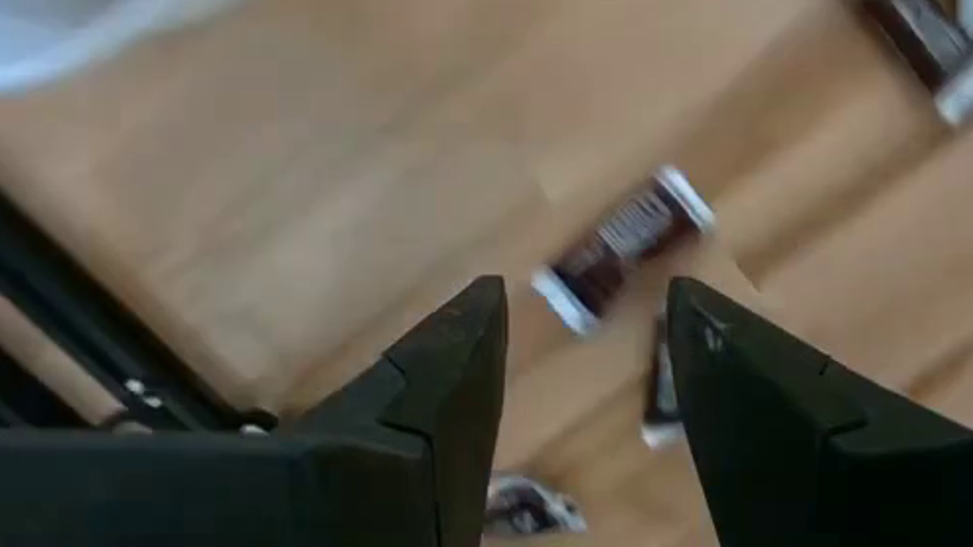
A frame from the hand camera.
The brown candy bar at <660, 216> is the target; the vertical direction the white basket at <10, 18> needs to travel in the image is down.
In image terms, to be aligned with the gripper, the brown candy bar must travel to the left.
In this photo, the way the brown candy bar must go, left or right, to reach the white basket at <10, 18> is left.
